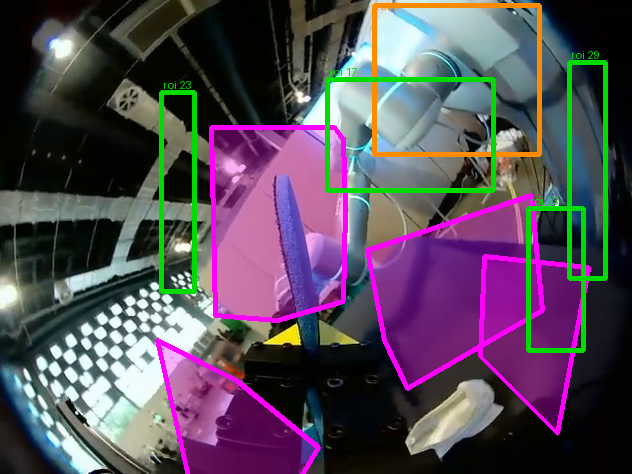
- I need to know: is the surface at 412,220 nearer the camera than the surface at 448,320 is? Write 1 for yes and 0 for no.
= 0
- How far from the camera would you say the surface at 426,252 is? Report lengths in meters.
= 0.75
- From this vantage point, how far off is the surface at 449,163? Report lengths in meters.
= 2.11
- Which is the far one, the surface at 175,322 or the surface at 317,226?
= surface at 175,322
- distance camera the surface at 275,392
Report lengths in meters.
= 0.06
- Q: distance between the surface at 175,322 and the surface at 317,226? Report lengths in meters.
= 7.19
